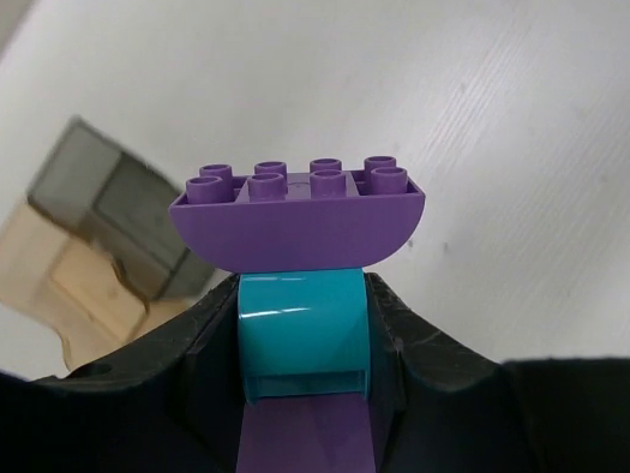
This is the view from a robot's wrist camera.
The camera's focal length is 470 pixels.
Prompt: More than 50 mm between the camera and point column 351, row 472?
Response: Yes

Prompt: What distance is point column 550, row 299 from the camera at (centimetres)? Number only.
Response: 32.6

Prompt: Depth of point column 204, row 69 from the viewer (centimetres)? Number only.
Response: 43.4

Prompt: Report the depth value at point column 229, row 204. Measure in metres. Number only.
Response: 0.115

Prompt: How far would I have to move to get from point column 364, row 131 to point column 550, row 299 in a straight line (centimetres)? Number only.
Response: 18.9

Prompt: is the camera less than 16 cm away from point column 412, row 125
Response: No

